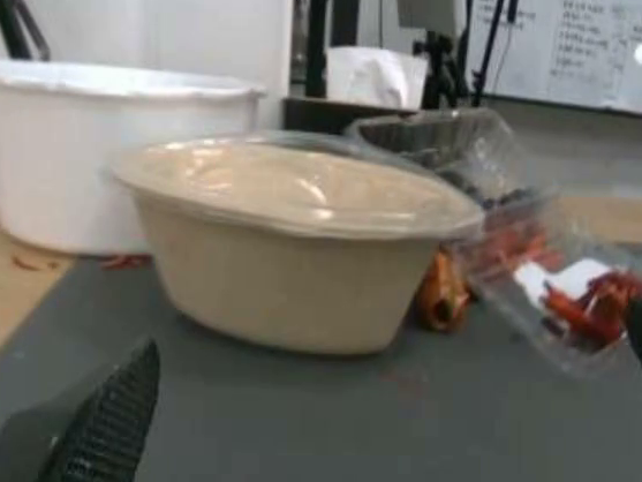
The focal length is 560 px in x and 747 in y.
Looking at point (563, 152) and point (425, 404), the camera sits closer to point (425, 404).
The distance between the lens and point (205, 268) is 287 millimetres.
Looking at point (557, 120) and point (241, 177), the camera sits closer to point (241, 177).
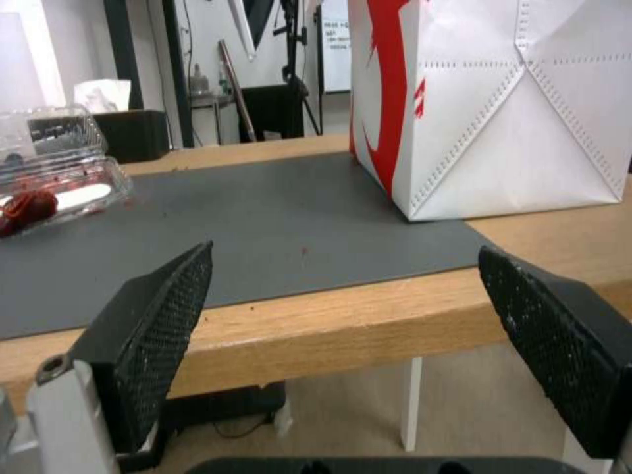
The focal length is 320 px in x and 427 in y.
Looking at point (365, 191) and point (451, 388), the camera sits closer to point (365, 191).
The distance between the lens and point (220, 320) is 184 millimetres.
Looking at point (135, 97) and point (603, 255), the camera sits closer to point (603, 255).
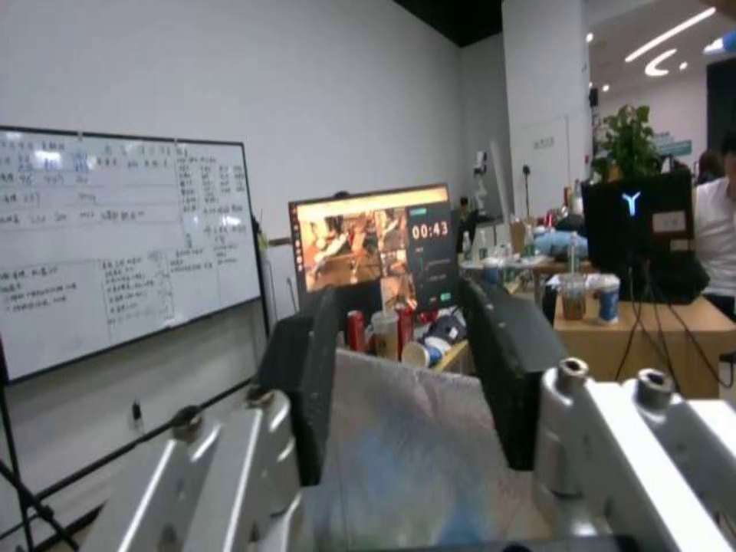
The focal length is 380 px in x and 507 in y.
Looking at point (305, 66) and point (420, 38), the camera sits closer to point (305, 66).
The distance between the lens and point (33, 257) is 1760 millimetres.
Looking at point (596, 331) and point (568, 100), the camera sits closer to point (596, 331).
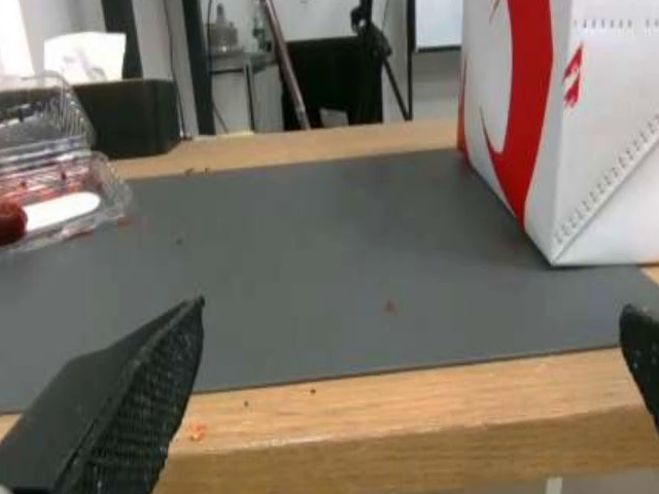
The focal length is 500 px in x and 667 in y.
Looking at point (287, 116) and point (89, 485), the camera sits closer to point (89, 485).
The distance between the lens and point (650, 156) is 248 millimetres.
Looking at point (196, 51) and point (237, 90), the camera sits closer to point (196, 51).
